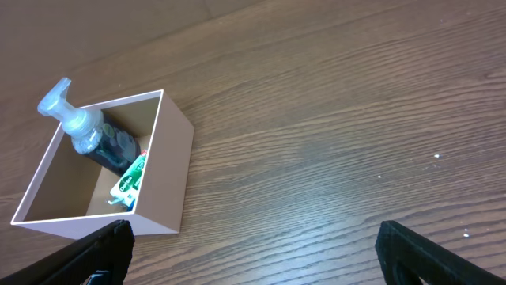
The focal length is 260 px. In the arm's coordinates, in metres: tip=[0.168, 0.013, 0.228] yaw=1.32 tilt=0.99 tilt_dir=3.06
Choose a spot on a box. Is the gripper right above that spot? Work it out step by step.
Box: at (64, 209)
Spot straight below the gripper: (304, 277)
Gap right in the image ≈ -0.354 m
Gap up in the image ≈ 0.091 m
Image right, in the arm's axes = (cos(yaw), sin(yaw)) = (cos(1.32), sin(1.32)) = (0.248, 0.969)
Image up, in the arm's axes = (-sin(yaw), cos(yaw)) = (-0.969, 0.248)
Move = gap right · image right + gap up · image up = -0.354 · (0.248, 0.969) + 0.091 · (-0.969, 0.248) = (-0.176, -0.320) m
New position = tip + move = (0.168, 0.013) + (-0.176, -0.320) = (-0.008, -0.307) m
Length of the move = √((-0.176)² + (-0.320)²) = 0.365 m
Lined up (within 0.02 m)? 0.365 ≥ 0.02, so no
